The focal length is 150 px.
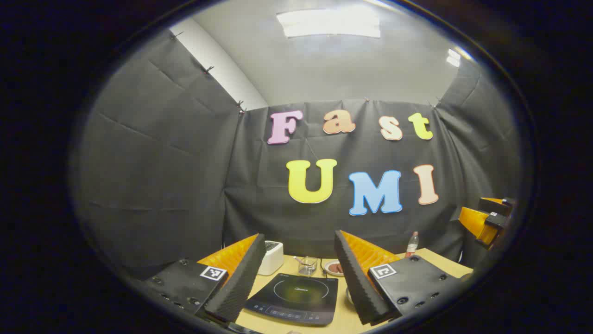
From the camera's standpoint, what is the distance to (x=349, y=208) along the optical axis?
3.225ft

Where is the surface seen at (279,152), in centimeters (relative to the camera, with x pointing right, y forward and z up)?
(-14.4, 126.6, 16.7)

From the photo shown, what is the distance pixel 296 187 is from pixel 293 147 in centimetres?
39.6

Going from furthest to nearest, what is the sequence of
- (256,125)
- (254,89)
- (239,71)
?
1. (254,89)
2. (239,71)
3. (256,125)

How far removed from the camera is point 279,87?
108.27 inches

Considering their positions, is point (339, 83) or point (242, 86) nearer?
point (242, 86)

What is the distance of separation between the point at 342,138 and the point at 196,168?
1.18 m

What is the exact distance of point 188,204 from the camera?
781 mm

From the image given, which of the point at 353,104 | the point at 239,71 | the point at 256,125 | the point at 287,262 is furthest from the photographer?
the point at 239,71

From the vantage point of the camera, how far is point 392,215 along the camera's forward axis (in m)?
0.87

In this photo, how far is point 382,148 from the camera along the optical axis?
1.05 meters

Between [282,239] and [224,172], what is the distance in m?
0.81

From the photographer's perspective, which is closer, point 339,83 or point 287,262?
point 287,262

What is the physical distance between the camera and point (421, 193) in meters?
0.83

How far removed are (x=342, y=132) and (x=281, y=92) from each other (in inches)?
96.81

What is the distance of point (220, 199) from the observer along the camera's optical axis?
1115 mm

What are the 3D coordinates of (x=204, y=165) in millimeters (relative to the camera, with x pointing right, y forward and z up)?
(-713, 987, 31)

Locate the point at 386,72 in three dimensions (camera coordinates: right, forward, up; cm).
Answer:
(171.9, 181.6, 209.0)

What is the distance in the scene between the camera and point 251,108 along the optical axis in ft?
8.51

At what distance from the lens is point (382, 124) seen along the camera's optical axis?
3.659 feet

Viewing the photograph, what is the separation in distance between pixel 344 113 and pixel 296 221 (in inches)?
44.85

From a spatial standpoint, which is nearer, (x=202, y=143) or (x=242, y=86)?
(x=202, y=143)

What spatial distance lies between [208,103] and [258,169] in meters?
0.82
